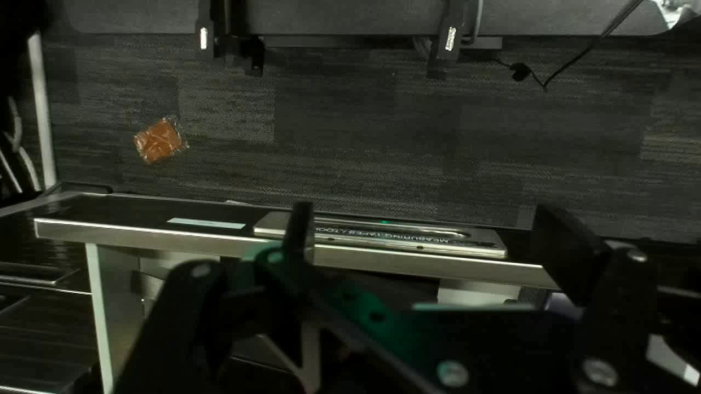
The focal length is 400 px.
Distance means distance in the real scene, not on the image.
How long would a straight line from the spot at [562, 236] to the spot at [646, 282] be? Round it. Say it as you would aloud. Four centimetres
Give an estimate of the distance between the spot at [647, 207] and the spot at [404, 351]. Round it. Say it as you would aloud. One hundred forty-seven centimetres
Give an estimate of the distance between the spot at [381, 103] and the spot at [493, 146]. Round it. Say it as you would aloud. Thirty-eight centimetres
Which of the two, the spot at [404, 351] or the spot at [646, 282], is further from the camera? The spot at [646, 282]
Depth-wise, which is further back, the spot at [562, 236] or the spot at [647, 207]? The spot at [647, 207]
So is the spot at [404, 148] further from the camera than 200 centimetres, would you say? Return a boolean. False
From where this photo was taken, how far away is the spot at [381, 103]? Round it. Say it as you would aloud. One hundred twenty-nine centimetres
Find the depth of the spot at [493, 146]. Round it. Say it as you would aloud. One hundred twenty-six centimetres
